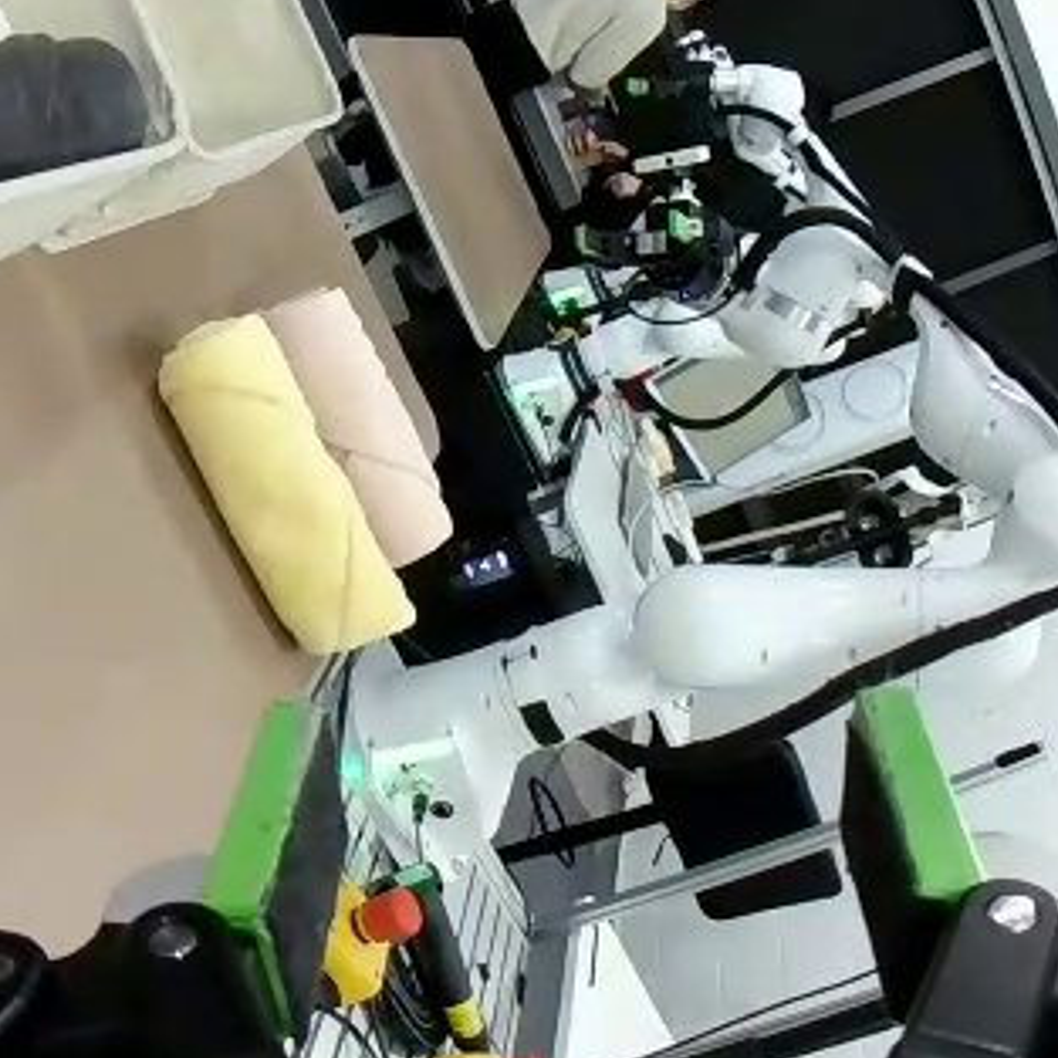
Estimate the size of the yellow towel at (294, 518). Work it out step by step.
Physical size: about 21.4 cm
Edge pixels: (198, 329), (360, 645)
Size in the image = sqrt((360 - 198)^2 + (645 - 329)^2) = 355 px
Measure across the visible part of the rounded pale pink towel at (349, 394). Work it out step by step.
Physical size: about 20.7 cm
Edge pixels: (303, 296), (425, 553)
Size in the image = sqrt((425 - 303)^2 + (553 - 296)^2) = 284 px
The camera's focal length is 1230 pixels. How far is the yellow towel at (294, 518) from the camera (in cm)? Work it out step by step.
Distance from the camera = focal length * physical size / size in the image = 1230 * 21.4 / 355 = 74.1 cm
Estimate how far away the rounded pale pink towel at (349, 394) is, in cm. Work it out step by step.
Distance from the camera = focal length * physical size / size in the image = 1230 * 20.7 / 284 = 89.7 cm
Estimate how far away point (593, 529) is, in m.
2.277
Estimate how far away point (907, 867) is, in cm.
11.3
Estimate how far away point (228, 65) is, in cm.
85.9
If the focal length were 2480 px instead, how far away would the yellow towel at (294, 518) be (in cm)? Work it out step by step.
Distance from the camera = focal length * physical size / size in the image = 2480 * 21.4 / 355 = 149.5 cm
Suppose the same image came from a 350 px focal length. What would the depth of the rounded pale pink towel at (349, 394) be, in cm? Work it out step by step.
Distance from the camera = focal length * physical size / size in the image = 350 * 20.7 / 284 = 25.5 cm
